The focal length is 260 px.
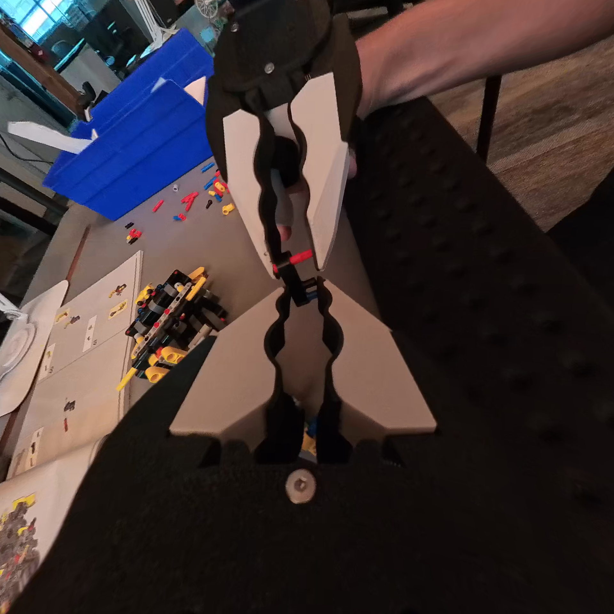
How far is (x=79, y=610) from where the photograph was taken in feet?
0.120

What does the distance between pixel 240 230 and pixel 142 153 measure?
242 millimetres

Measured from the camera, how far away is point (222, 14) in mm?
783

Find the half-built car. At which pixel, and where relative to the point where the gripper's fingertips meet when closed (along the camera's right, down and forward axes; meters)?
[172,322], offset (-0.115, 0.028, 0.068)

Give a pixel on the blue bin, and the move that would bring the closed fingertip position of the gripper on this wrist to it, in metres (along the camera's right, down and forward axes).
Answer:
(133, 149), offset (-0.258, -0.219, 0.230)

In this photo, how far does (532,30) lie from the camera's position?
18.6 cm

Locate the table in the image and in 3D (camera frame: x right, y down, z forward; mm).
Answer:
(206,252), at (-122, -66, 312)

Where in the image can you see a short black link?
(294, 282)

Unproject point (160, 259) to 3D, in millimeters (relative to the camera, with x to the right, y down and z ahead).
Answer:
(-201, -65, 353)

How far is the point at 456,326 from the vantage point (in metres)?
0.141

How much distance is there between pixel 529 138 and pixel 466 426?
4.370 feet

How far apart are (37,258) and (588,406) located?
423.6cm

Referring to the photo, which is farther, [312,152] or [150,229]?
[150,229]

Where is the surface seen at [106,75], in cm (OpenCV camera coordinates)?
(-301.0, -347.6, 386.4)

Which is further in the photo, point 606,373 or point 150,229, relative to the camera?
point 150,229

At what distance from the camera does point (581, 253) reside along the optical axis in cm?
21.7

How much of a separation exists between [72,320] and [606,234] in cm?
63.0

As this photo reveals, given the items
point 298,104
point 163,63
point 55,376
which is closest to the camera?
point 298,104

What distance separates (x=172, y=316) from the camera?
22.0 cm

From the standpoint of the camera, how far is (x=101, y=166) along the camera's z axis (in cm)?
39.4

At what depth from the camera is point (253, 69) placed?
147mm
